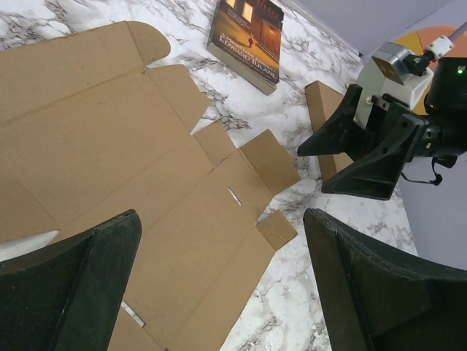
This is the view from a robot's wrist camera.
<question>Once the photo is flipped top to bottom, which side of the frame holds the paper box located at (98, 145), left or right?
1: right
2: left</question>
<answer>2: left</answer>
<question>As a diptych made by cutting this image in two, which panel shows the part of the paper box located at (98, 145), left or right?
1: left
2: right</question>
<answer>1: left</answer>
